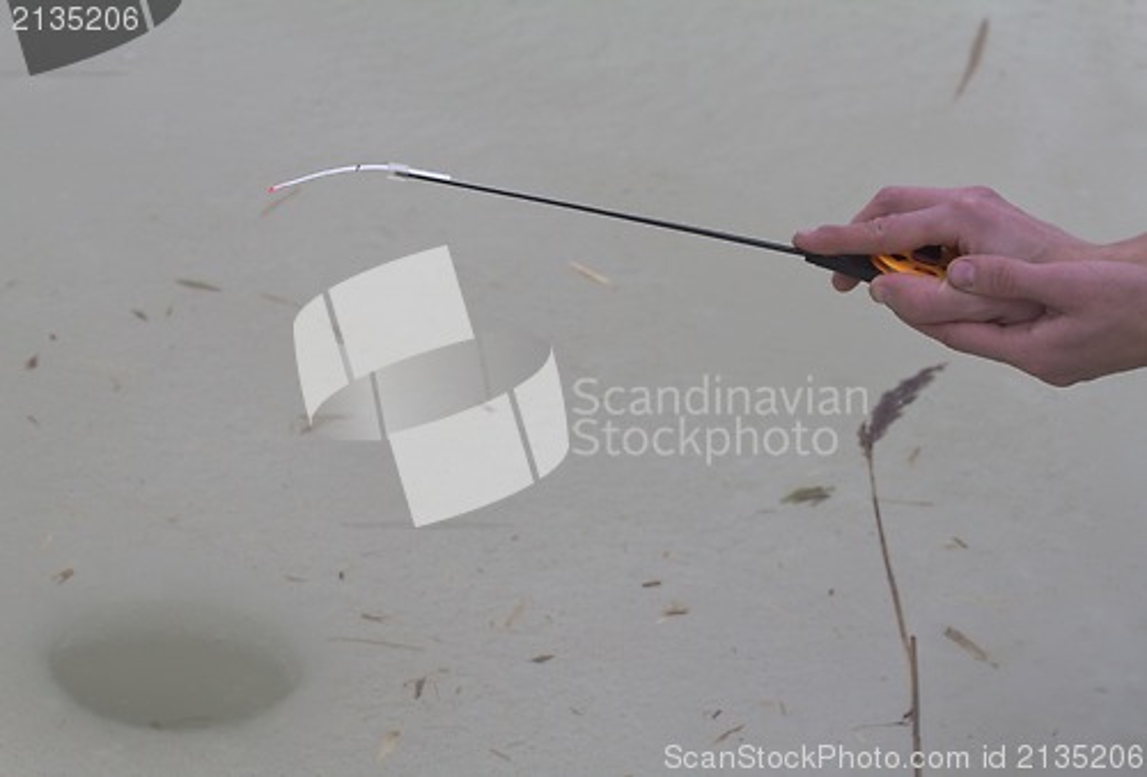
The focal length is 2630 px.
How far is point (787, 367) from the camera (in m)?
1.737
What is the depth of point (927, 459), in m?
1.681
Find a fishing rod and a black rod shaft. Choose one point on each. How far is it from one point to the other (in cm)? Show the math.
Fishing rod: at (838, 264), depth: about 147.1 cm
Black rod shaft: at (622, 216), depth: about 148.9 cm
Difference across the image: about 12.4 cm
Depth difference = 148.9 - 147.1 = 1.8 cm
Distance = sqrt(difference across the image^2 + depth difference^2) = sqrt(12.4^2 + 1.8^2) = 12.5 cm
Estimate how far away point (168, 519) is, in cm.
162.4
